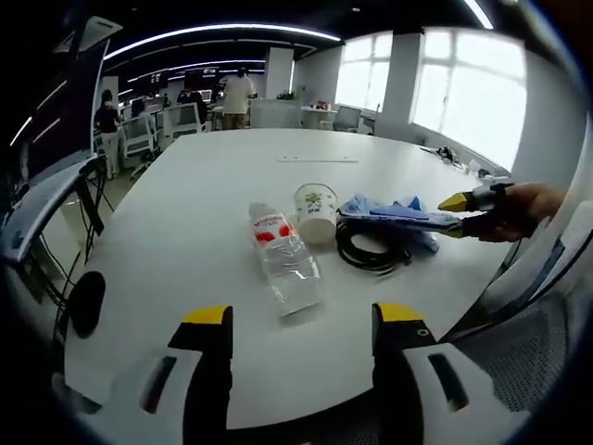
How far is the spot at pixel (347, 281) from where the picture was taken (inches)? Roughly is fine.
10 in
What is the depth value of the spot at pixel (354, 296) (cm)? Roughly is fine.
23 cm
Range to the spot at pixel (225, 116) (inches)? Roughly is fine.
94 in
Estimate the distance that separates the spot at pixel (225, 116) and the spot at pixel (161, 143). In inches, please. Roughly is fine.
43 in
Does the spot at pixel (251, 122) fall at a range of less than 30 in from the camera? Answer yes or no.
no
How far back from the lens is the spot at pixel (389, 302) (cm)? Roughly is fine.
22 cm
